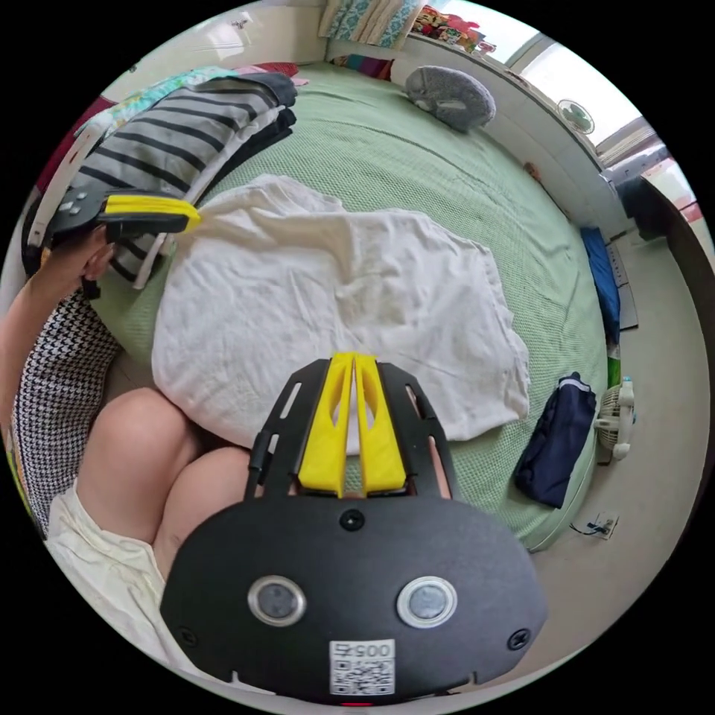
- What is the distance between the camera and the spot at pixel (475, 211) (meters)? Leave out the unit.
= 0.314
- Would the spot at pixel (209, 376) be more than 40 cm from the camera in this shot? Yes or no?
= No
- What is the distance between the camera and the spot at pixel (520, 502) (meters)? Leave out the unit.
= 0.263
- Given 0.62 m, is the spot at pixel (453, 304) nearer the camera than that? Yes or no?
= Yes
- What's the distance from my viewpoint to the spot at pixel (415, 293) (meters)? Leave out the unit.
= 0.249
